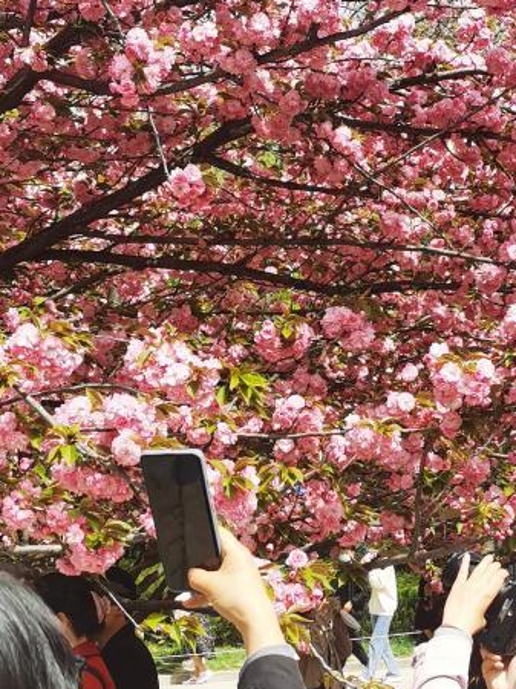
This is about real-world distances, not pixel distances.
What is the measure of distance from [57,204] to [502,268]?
2.06 meters

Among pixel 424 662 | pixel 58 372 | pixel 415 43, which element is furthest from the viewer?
pixel 415 43

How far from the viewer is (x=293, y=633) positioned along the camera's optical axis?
2.87 m

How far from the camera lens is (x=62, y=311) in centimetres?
484

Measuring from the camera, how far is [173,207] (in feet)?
17.1

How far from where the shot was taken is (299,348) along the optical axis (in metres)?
4.51

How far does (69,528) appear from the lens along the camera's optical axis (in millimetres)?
2843

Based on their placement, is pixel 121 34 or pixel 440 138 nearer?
pixel 121 34

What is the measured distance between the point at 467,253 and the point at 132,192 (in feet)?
4.60

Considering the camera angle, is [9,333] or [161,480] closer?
[161,480]

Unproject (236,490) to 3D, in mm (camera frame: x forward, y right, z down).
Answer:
(2808, -54, 367)

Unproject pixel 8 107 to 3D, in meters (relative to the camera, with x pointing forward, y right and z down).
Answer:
(4.01, -0.87, -0.83)

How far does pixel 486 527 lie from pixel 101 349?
155 centimetres

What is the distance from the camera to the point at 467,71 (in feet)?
15.2

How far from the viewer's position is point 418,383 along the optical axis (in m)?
4.78

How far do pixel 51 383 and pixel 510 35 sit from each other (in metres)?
2.75

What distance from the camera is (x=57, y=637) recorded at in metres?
1.09

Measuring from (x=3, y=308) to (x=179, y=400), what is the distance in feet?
6.09

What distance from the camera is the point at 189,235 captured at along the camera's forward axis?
5.07m

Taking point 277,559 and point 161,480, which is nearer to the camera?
point 161,480

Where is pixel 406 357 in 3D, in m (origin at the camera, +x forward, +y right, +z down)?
(5.07, 0.67, 0.06)

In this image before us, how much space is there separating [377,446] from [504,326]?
0.72m

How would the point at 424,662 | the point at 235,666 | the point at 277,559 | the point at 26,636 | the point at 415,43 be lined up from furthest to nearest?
the point at 235,666 → the point at 415,43 → the point at 277,559 → the point at 424,662 → the point at 26,636
